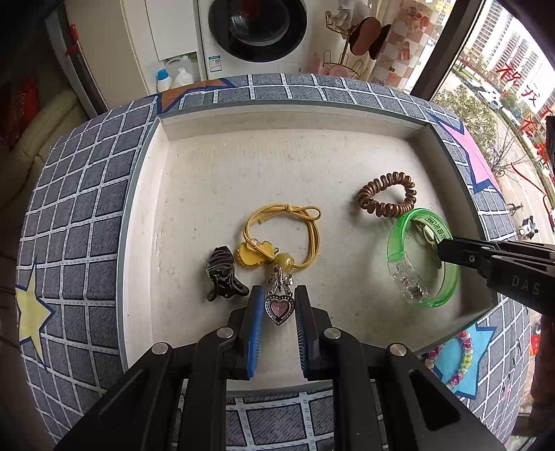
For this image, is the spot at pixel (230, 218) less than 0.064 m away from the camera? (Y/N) N
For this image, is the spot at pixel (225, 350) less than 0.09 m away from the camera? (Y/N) Y
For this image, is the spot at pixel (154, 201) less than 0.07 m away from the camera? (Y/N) N
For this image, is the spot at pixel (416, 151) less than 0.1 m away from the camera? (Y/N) N
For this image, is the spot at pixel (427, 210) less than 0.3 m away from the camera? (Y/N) Y
